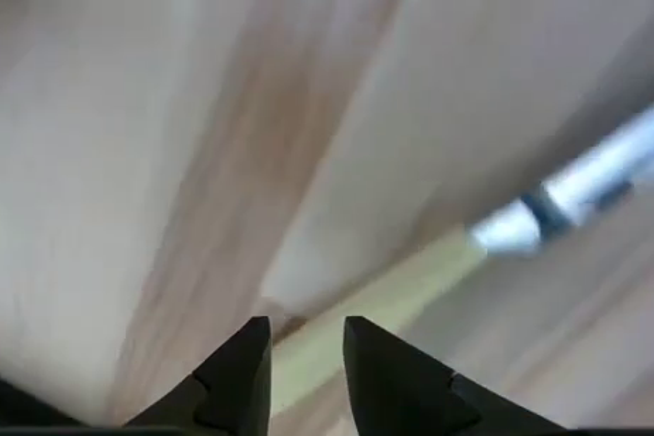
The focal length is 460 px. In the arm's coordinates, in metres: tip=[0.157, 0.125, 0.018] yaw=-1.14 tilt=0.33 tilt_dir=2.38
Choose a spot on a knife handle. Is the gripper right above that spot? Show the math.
Knife handle: pixel (376, 306)
Spot straight below the gripper: (329, 283)
Gap right in the image ≈ 0.014 m
Gap up in the image ≈ -0.005 m
Image right, in the arm's axes = (cos(yaw), sin(yaw)) = (cos(-1.14), sin(-1.14)) = (0.418, -0.909)
Image up, in the arm's axes = (-sin(yaw), cos(yaw)) = (0.909, 0.418)
Move = gap right · image right + gap up · image up = 0.014 · (0.418, -0.909) + (-0.005) · (0.909, 0.418) = (0.001, -0.015) m
Target = tip + move = (0.157, 0.125) + (0.001, -0.015) = (0.158, 0.110) m
Distance to move = √(0.001² + (-0.015)²) = 0.015 m
Lined up (within 0.02 m)? 0.015 < 0.02, so yes
